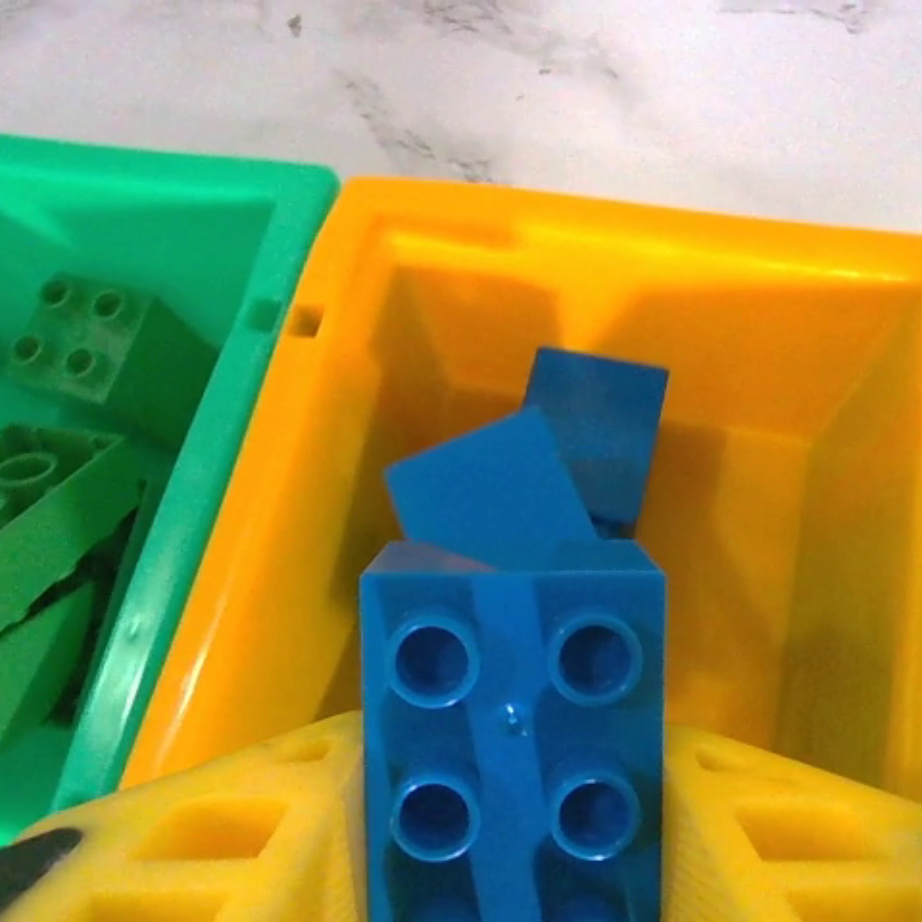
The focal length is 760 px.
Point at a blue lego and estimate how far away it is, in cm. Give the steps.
Position in the image: (513, 682)
Edge pixels: (365, 730), (661, 730)
Size in pixels = 661 - 365 = 296 px
Real size ≈ 3.0 cm
Distance from the camera = focal length * real size / size in pixels = 760 * 3.0 / 296 = 7.7 cm
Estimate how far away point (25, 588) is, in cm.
15.7
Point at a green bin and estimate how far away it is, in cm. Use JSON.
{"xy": [210, 235], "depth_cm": 16.4}
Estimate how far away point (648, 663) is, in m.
0.076
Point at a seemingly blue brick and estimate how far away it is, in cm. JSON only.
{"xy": [492, 498], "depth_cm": 13.6}
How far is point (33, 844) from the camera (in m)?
0.062
